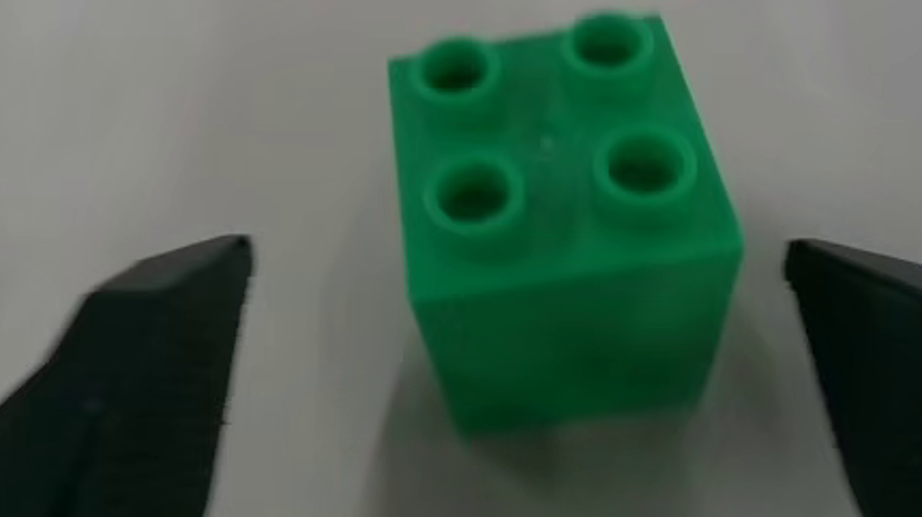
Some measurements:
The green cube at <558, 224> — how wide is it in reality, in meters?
About 0.033 m.

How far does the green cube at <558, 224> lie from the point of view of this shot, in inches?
About 3.3 in.

